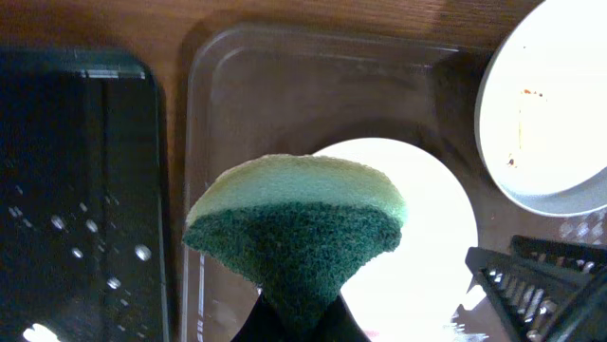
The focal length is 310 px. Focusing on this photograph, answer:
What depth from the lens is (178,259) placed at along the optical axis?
0.26 m

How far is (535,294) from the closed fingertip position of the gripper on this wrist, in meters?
0.16

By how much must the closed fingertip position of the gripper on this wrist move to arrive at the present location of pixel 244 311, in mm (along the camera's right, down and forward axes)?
(-51, 87, 171)

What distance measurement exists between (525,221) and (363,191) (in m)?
0.29

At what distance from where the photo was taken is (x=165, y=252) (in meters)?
0.25

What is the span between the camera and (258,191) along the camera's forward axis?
7.1cm

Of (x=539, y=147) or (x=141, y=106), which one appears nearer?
(x=141, y=106)

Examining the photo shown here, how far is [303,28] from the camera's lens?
24.7 cm

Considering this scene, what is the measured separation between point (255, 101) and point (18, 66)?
176mm

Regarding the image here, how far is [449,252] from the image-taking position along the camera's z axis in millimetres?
278

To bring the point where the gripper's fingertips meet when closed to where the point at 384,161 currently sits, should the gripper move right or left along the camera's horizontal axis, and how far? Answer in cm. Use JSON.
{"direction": "right", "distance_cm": 6.8}

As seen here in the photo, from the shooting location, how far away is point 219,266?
0.26 m

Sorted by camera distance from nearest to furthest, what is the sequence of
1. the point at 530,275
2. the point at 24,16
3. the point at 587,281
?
the point at 587,281, the point at 530,275, the point at 24,16

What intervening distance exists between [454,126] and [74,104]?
313mm

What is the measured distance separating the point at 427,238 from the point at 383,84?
0.467 feet

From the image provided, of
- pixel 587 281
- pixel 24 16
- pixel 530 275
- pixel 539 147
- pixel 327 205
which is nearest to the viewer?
pixel 327 205

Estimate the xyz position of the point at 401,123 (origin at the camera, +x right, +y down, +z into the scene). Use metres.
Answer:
(0.084, -0.041, 0.265)

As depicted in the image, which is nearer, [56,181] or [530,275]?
[530,275]

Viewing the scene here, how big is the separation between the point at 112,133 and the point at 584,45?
400 millimetres

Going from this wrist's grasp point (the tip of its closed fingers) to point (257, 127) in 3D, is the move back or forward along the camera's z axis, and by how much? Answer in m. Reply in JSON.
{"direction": "forward", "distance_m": 0.156}

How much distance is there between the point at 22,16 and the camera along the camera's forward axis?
0.23m

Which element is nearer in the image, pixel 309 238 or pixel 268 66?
pixel 309 238

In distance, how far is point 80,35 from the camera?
0.761 ft

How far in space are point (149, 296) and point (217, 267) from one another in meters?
0.06

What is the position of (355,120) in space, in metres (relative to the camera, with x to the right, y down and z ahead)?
(0.043, -0.043, 0.260)

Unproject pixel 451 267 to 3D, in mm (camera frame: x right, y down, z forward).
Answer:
(135, 87, 280)

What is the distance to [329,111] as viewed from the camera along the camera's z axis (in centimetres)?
25.7
